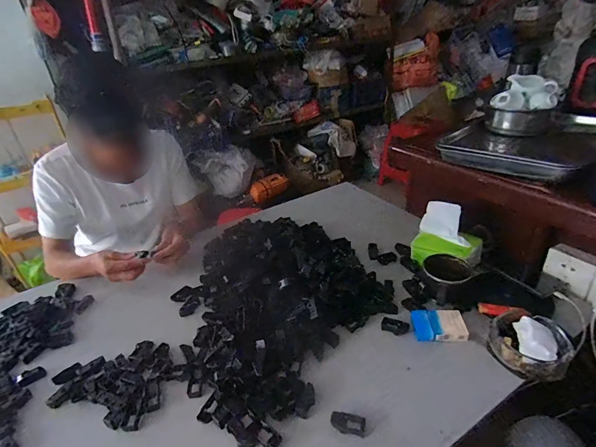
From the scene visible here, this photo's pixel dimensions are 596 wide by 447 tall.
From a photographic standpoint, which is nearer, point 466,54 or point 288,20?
point 288,20

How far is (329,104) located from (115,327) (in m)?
1.881

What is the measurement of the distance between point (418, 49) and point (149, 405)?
256.7cm

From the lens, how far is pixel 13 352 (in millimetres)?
642

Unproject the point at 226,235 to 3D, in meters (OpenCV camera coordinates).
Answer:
(-0.190, 0.032, 0.903)

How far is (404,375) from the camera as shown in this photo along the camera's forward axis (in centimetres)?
57.5

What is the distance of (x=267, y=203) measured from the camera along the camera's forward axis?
6.402 ft

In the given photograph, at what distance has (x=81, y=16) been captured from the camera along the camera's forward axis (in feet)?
4.670

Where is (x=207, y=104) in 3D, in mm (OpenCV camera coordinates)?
(-479, -629, 1789)

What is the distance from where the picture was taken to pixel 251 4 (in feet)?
6.049

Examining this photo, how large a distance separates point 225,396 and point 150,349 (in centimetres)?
19.6

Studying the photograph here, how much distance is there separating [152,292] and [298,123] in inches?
62.77

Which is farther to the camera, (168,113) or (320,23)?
(320,23)

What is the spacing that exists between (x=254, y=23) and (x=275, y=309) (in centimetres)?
176.1

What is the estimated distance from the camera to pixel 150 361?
2.007 ft

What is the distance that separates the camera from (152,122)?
5.422 feet

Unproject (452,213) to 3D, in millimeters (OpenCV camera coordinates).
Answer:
(334, -21, 734)

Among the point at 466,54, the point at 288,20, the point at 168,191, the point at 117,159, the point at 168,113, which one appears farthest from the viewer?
the point at 466,54

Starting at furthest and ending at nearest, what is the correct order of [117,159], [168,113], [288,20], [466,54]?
[466,54] > [288,20] > [168,113] > [117,159]

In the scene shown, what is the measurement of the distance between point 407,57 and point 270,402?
8.011 feet

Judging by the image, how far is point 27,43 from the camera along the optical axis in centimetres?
135.9

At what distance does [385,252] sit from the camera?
827 millimetres

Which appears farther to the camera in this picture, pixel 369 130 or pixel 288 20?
pixel 369 130
